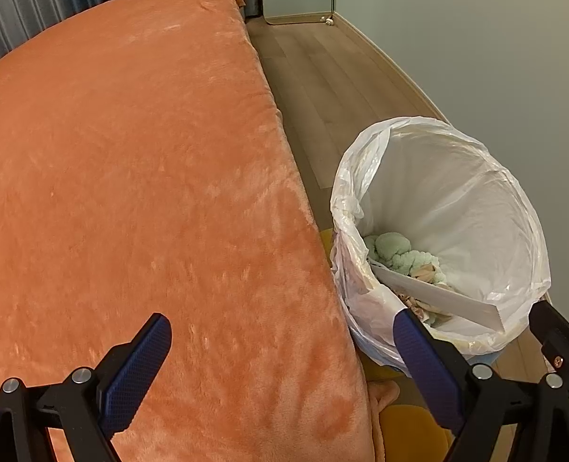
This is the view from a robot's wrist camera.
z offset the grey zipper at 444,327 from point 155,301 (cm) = not visible
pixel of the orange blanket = 99,187
